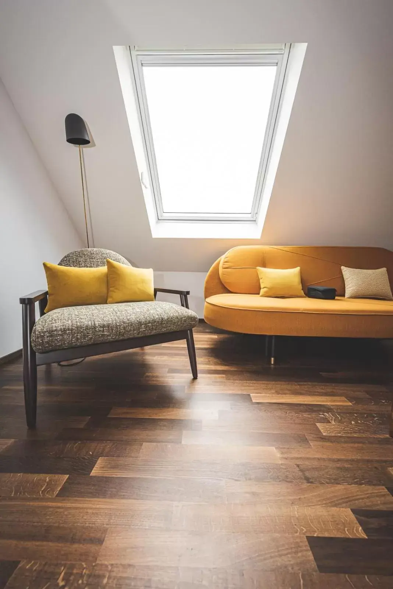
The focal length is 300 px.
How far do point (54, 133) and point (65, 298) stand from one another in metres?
1.50

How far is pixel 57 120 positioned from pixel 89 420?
2.33 m

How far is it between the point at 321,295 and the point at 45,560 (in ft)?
8.26

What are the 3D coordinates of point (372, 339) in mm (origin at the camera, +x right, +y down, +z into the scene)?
(1820, 465, 3092)

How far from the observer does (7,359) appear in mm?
2244

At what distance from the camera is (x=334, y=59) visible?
205 centimetres

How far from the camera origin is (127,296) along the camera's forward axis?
2.20m

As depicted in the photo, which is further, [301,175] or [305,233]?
[305,233]

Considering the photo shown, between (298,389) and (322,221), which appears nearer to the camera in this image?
(298,389)

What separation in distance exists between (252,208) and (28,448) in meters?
3.00

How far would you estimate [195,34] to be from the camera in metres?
1.97

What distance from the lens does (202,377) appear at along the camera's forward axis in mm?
2062

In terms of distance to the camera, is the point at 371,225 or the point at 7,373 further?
the point at 371,225

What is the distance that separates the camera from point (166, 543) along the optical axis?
0.86 m

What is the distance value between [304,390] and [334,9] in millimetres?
2342

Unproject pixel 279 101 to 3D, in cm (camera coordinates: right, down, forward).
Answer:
(72, -167, 261)

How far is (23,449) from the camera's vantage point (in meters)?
1.27

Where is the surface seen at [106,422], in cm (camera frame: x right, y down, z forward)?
(-45, 64, 149)

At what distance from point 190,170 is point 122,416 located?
2.63 metres

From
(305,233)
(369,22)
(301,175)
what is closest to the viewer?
(369,22)

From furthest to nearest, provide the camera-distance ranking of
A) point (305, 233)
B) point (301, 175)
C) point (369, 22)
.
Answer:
1. point (305, 233)
2. point (301, 175)
3. point (369, 22)

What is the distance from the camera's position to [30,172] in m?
2.54

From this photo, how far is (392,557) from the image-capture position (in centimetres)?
83
